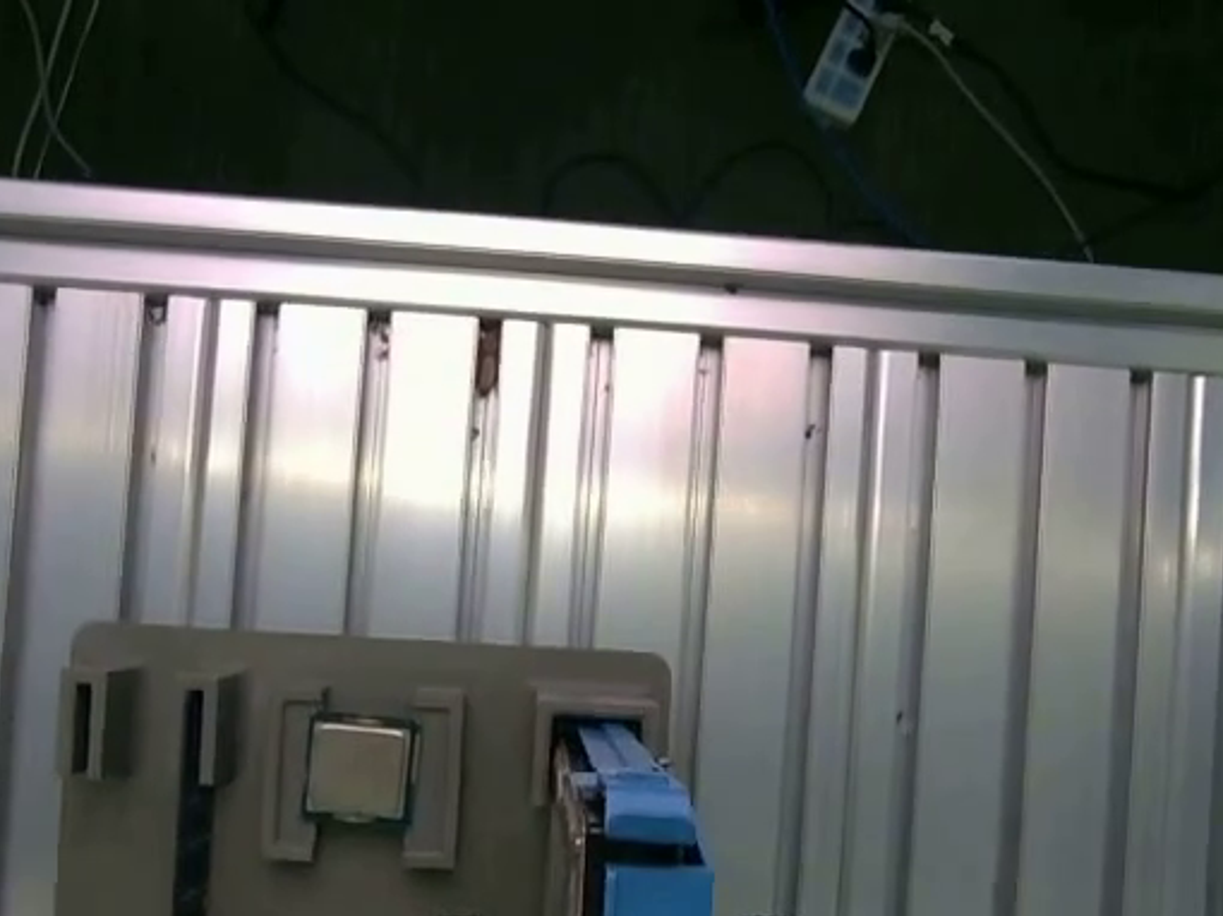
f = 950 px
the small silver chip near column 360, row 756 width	3.3 centimetres
